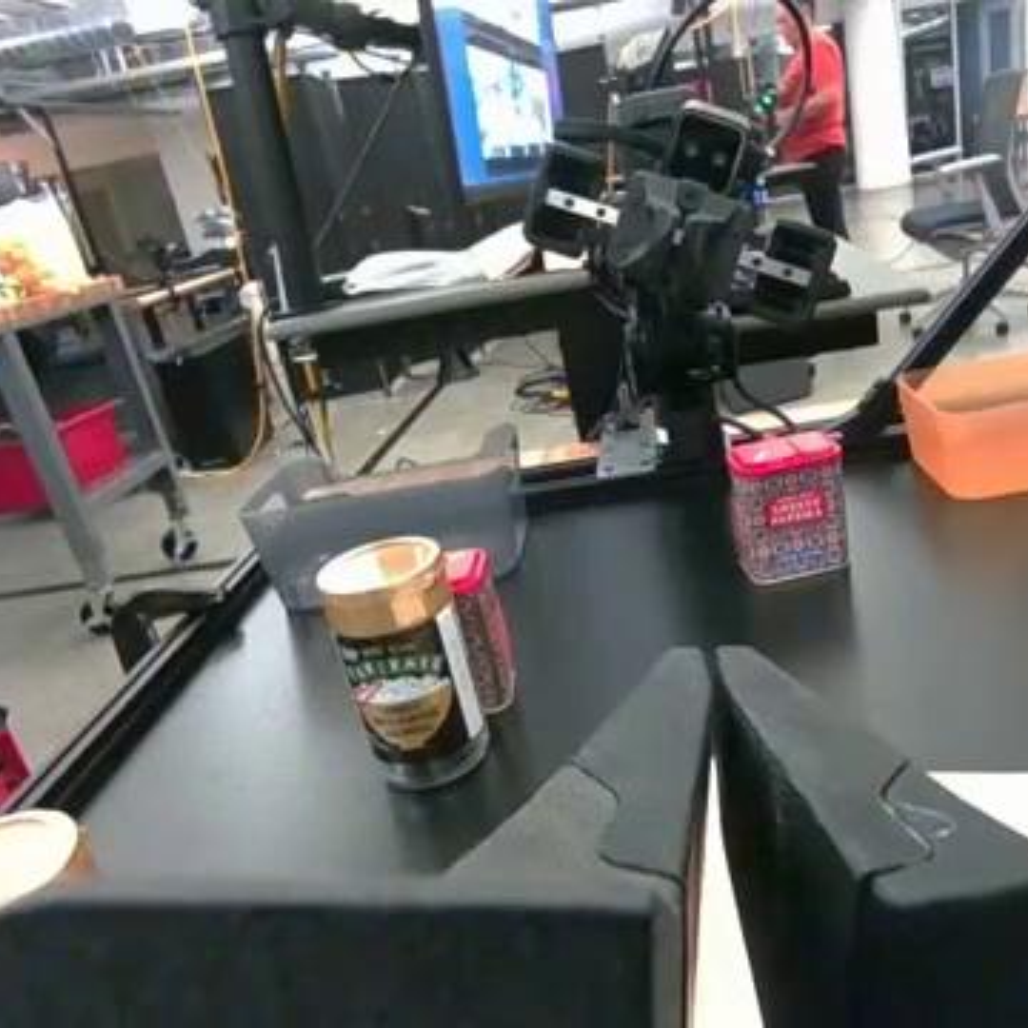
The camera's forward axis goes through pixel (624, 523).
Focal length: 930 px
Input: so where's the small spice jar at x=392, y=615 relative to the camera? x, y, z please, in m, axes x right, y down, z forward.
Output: (-0.105, 0.042, 0.417)
